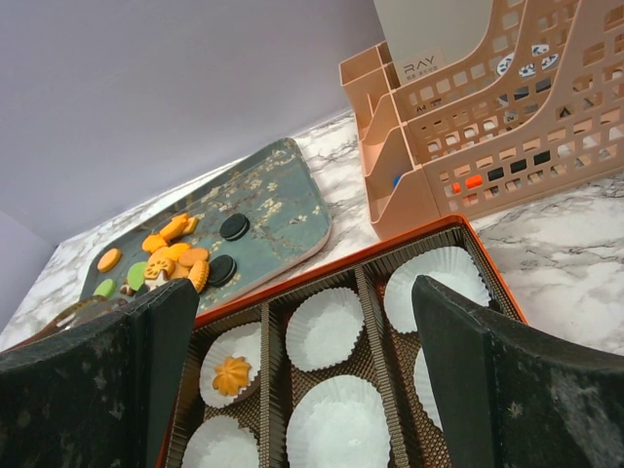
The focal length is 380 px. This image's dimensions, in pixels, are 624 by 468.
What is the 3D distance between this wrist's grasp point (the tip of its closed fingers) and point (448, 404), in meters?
0.07

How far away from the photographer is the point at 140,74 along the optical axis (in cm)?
64.1

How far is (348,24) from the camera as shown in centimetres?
58.2

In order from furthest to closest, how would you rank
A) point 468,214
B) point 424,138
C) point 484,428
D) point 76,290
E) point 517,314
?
1. point 76,290
2. point 424,138
3. point 468,214
4. point 517,314
5. point 484,428

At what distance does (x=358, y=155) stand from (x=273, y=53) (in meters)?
0.22

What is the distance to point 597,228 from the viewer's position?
33.0 cm

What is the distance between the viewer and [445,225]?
0.35 meters

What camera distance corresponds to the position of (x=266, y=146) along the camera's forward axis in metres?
0.69

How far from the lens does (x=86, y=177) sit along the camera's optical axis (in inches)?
31.35

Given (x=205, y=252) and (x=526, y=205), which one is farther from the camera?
(x=205, y=252)

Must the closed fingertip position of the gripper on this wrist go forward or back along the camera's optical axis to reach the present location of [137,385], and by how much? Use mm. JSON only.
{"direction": "back", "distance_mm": 46}

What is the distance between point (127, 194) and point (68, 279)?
0.21 meters

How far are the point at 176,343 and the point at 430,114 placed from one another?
36.2cm

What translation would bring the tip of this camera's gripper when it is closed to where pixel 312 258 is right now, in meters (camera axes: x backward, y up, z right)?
(-0.323, -0.007, 0.002)

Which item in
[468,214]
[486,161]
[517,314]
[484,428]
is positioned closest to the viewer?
[484,428]

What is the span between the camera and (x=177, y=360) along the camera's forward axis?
131 mm

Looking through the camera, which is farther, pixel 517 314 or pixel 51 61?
pixel 51 61

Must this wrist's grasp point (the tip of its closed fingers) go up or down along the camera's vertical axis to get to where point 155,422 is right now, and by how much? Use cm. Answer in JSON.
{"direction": "down", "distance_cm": 3.6}

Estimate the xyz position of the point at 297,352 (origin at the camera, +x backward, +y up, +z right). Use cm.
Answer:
(-37.3, -11.3, -1.7)

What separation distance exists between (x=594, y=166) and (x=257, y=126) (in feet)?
1.73

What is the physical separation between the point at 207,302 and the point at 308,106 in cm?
38.6

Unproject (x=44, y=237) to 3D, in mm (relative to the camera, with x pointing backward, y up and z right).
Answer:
(-924, -1, -663)

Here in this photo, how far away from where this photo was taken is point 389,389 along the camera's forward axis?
0.28 metres

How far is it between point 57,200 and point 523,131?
0.91 metres

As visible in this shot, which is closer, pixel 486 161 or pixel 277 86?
pixel 486 161

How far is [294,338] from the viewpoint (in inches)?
15.01

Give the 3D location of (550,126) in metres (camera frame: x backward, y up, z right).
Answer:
(-0.322, 0.094, 0.200)
